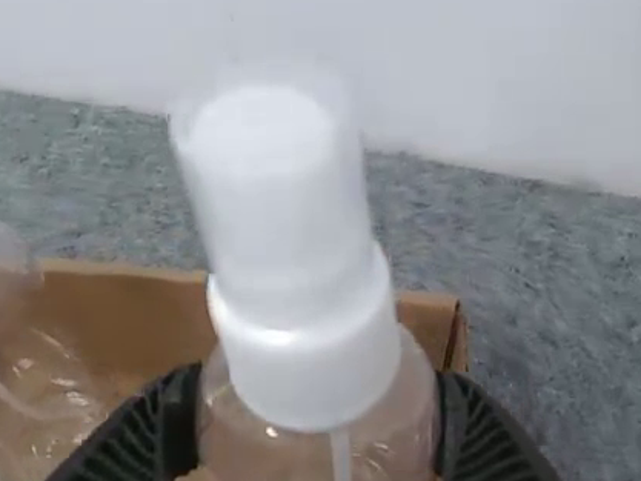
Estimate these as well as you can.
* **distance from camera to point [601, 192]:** 278 mm
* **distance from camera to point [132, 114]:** 314 mm
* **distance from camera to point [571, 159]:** 281 mm
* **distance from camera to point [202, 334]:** 201 mm
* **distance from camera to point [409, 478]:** 113 mm
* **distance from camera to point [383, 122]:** 292 mm
